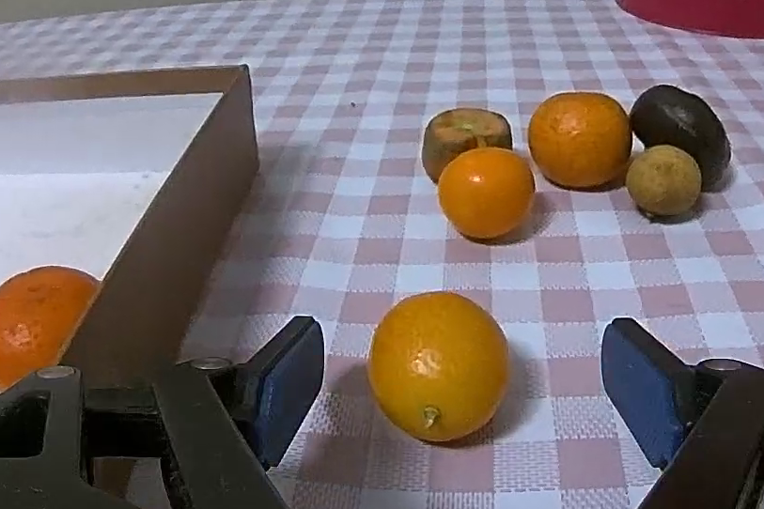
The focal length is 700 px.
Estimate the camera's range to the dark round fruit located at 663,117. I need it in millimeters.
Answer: 243
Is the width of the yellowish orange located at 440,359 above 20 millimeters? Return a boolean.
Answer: True
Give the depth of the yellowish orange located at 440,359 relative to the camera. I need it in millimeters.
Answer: 145
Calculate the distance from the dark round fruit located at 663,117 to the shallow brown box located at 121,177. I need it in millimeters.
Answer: 217
